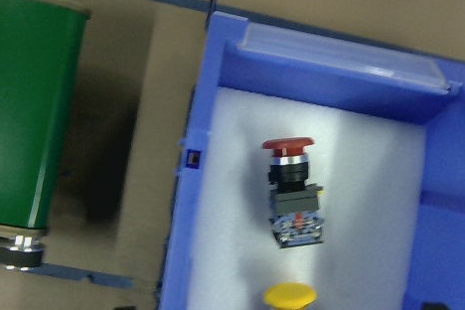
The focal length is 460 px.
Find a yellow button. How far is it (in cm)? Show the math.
Pixel: (285, 297)
Edge pixels: (263, 297), (316, 297)
Size in the image = 316 - 263 = 53 px
True size ≈ 3.8 cm
Depth = focal length × true size / size in the image = 460 × 3.8 / 53 = 33.0 cm
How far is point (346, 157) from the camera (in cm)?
36.6
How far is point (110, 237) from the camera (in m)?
0.379
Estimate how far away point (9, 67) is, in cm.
30.7
